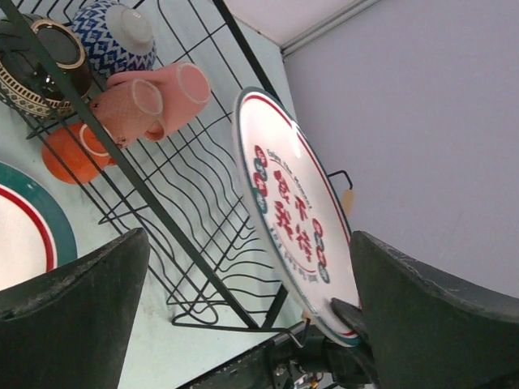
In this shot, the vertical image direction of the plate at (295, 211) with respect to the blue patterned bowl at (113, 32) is down.
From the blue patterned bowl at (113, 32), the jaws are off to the right as seen in the photo.
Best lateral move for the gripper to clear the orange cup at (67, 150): right.
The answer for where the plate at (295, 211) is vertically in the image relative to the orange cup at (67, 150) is down.
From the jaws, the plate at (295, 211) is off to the right as seen in the photo.
